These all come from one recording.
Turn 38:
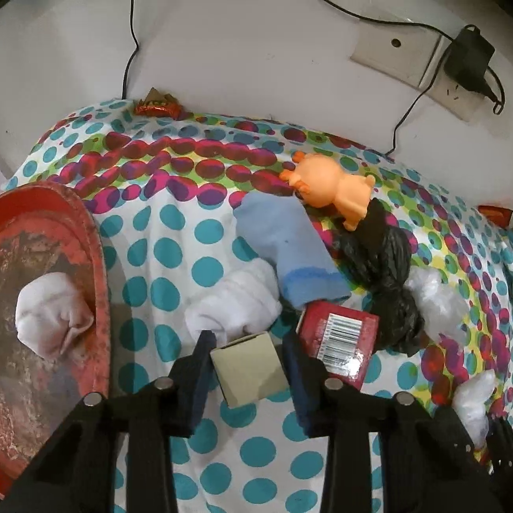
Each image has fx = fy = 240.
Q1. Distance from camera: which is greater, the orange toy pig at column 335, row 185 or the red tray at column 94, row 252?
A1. the orange toy pig

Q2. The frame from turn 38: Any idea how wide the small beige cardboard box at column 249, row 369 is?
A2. roughly 2.8 cm

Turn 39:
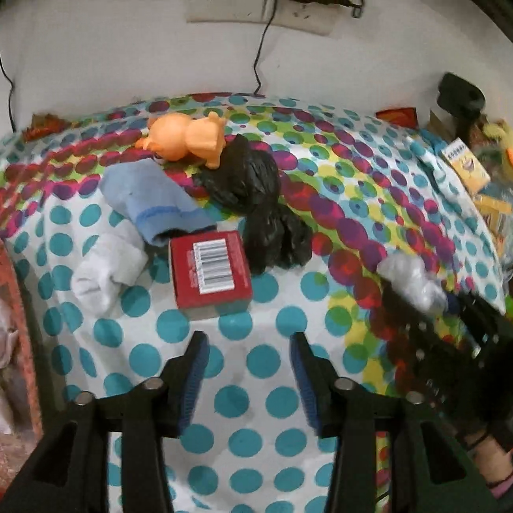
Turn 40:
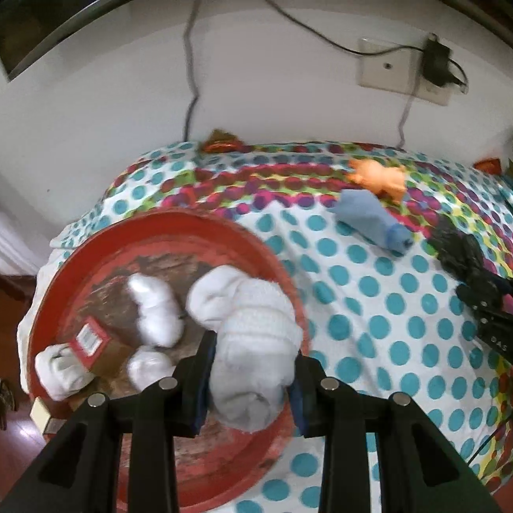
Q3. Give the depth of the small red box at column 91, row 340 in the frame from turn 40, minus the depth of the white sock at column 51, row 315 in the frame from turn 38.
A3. 6.9 cm

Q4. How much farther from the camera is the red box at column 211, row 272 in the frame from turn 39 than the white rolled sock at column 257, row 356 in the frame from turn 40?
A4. 5.0 cm

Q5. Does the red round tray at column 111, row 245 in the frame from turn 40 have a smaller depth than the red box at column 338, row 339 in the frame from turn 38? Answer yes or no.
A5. no

